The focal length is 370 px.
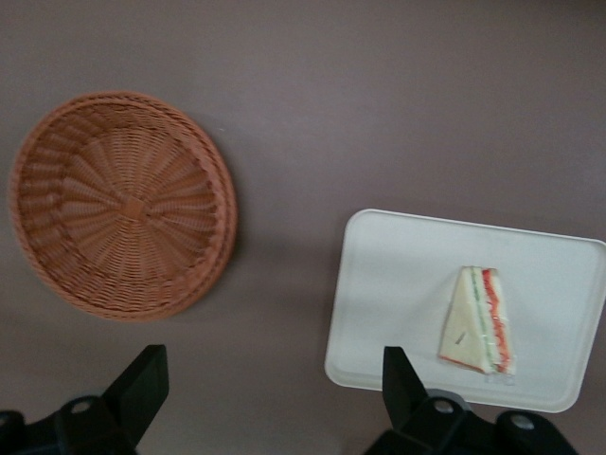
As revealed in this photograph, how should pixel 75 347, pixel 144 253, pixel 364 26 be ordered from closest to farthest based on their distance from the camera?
pixel 364 26 < pixel 144 253 < pixel 75 347

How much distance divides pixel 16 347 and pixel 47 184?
26.3 cm

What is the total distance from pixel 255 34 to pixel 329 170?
7.90 inches

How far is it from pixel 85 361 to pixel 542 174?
714 millimetres

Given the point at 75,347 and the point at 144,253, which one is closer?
the point at 144,253

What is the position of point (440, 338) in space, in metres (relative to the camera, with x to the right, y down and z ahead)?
(0.198, 0.156, 0.536)

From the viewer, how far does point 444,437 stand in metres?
0.090

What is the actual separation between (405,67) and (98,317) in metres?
0.527

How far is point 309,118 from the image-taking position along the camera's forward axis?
493 mm

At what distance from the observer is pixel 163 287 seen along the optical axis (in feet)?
1.678

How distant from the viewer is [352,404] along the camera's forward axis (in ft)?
1.821

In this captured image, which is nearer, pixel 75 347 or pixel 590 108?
pixel 590 108

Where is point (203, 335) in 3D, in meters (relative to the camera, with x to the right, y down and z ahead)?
(-0.152, 0.152, 0.543)

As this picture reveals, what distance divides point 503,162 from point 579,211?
0.130 meters

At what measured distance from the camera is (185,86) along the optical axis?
1.604ft

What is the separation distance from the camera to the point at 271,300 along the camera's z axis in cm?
53.3

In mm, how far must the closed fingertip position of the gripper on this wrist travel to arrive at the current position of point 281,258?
360

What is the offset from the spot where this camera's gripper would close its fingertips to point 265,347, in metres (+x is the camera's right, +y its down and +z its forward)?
(-0.047, 0.118, 0.380)

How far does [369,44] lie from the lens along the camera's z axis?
18.78 inches

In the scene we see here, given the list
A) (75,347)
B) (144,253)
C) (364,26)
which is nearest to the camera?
(364,26)

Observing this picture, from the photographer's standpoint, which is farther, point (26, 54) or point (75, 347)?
point (75, 347)

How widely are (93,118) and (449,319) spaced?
550mm

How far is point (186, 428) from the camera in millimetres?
567

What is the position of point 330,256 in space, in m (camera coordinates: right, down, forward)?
(0.036, 0.034, 0.521)

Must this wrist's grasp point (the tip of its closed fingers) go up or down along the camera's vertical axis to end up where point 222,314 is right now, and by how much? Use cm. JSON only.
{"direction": "down", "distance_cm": 6.7}

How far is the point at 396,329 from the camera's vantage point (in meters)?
0.534

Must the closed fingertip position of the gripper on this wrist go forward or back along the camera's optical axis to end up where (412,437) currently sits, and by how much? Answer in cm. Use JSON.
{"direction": "back", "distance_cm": 7.8}
